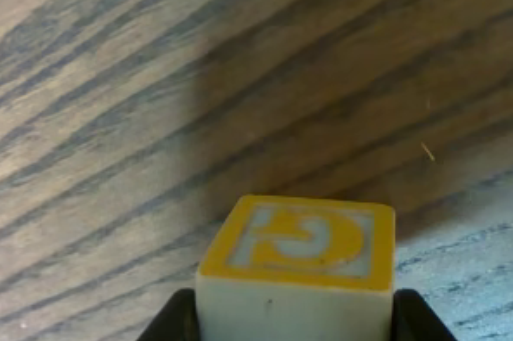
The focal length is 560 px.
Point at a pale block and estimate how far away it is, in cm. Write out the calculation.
Pixel: (293, 279)
Edge pixels: (198, 309), (389, 318)
Size in the image = sqrt((389 - 198)**2 + (318 - 309)**2) = 191 px
Physical size ~ 2.8 cm
Distance = focal length * physical size / size in the image = 560 * 2.8 / 191 = 8.2 cm
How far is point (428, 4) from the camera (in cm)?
9.6
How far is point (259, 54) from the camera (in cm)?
10.3
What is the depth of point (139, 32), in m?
0.106
